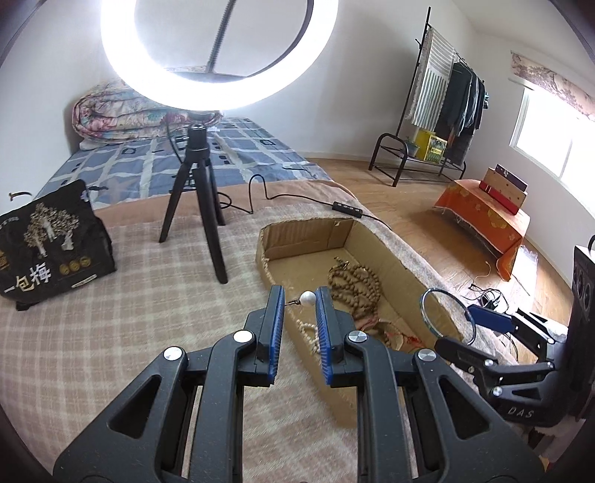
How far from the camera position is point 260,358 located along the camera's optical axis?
68 mm

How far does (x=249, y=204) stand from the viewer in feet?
1.498

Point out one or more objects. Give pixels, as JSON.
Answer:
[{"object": "pearl earring", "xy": [307, 297]}]

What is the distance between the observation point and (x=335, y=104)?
1632mm

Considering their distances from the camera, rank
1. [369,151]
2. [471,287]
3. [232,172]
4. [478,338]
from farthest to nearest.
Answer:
[369,151]
[471,287]
[232,172]
[478,338]

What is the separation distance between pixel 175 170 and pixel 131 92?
511 mm

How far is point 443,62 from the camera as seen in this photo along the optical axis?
1.280 meters

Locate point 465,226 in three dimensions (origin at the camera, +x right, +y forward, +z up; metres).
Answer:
(1.200, 1.337, 0.059)

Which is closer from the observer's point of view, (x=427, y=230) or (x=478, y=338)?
(x=478, y=338)

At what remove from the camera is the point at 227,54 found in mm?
1054

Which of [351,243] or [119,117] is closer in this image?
[351,243]

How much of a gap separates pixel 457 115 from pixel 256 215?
217.6 centimetres

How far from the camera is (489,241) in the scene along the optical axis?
1.163 metres

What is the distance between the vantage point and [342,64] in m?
1.413

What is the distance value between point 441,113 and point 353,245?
2.152 meters

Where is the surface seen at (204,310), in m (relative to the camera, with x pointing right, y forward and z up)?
(-0.114, 0.251, -0.091)

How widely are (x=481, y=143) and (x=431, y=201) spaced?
1431 mm

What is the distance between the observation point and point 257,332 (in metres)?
0.078
